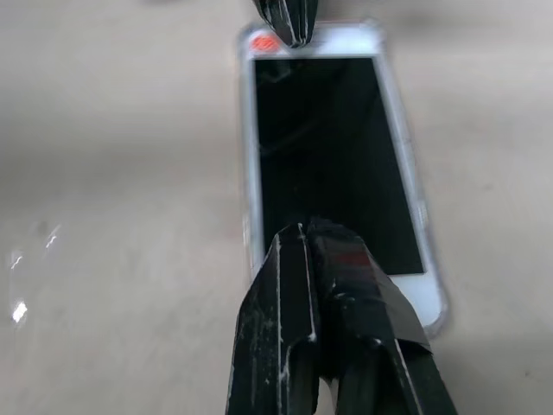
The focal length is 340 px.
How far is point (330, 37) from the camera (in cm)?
13.1
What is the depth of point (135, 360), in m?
0.097
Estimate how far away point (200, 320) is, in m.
0.101
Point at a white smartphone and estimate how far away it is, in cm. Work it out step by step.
Location: (329, 155)
Edge pixels: (247, 197), (414, 168)
Size in pixels = sqrt((414 - 247)**2 + (197 - 168)**2) = 169 px
True size ~ 5.8 cm
Distance = focal length * true size / size in pixels = 340 * 5.8 / 169 = 11.7 cm
